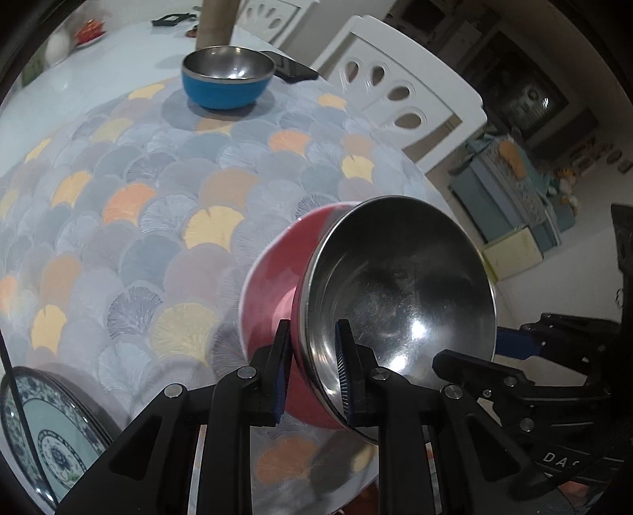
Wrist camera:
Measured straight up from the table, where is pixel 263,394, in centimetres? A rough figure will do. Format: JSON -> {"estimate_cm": 11}
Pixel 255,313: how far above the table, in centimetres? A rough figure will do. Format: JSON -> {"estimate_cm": 6}
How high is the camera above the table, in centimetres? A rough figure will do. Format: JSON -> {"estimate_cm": 19}
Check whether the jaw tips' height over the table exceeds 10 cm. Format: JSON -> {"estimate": false}
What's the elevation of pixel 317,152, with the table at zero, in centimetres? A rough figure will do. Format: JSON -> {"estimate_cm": 0}
